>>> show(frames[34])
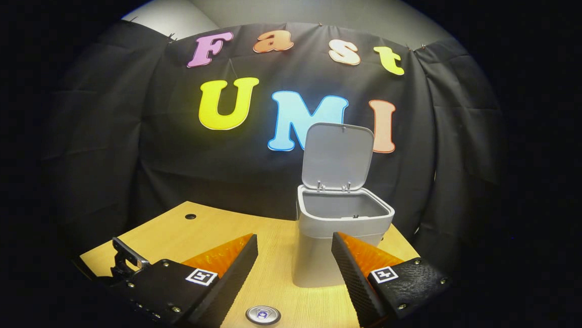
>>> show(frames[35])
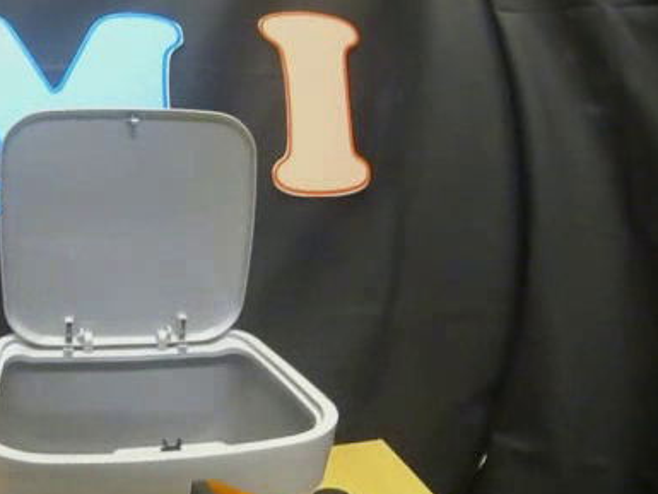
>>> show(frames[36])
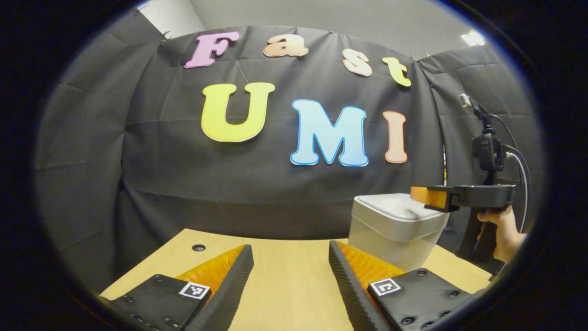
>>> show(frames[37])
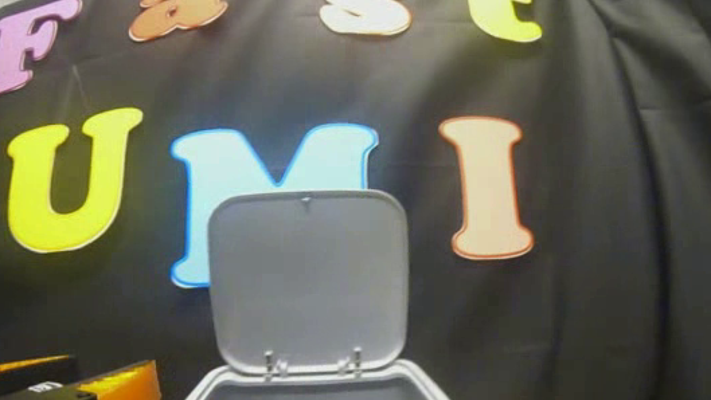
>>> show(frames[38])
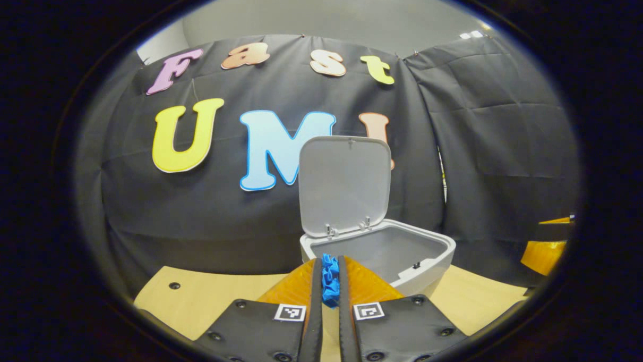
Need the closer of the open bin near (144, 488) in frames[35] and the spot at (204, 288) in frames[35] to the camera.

the open bin near (144, 488) in frames[35]

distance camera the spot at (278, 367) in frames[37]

39.5 centimeters

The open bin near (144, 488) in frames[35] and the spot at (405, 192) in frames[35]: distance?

69.9 centimeters

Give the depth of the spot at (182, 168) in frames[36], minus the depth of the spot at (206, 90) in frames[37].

-12.9 centimeters

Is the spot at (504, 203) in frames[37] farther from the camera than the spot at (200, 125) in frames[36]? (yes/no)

yes

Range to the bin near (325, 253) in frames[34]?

26.1 centimeters

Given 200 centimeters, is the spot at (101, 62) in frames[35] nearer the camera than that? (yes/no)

yes

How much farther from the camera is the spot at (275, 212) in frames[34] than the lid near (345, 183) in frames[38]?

39.5 centimeters

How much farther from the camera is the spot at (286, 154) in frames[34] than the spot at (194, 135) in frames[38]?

22.8 centimeters

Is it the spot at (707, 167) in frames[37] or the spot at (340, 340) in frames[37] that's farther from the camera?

the spot at (707, 167) in frames[37]

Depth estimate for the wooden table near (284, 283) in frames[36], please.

38.0 centimeters

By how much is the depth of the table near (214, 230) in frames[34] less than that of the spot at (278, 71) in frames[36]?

17.5 centimeters

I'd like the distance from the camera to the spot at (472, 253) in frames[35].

91.6 centimeters

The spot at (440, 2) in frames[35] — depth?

88.3 centimeters

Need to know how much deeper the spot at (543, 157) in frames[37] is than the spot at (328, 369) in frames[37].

38.8 centimeters

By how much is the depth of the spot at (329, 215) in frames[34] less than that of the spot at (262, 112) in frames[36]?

23.6 centimeters

